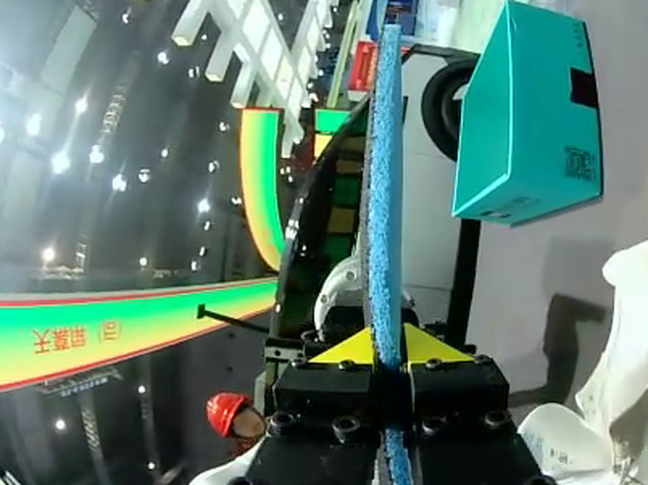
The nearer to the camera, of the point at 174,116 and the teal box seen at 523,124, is the teal box seen at 523,124.
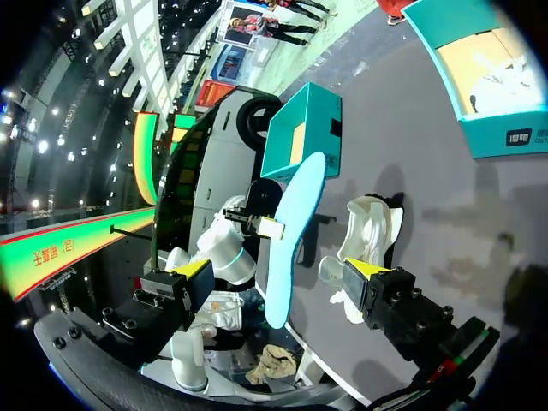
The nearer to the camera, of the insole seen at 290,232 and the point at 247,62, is the insole seen at 290,232.
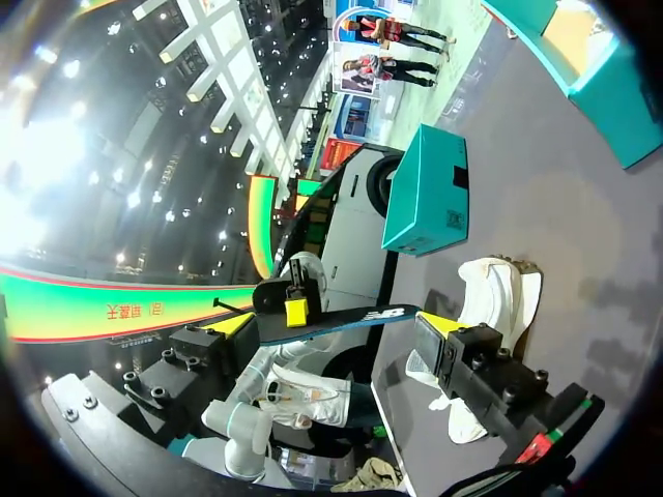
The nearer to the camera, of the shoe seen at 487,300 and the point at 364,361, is the shoe seen at 487,300.
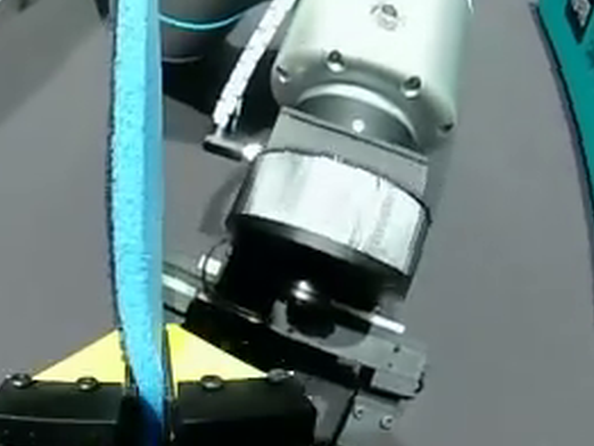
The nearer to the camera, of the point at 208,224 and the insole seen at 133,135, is the insole seen at 133,135.
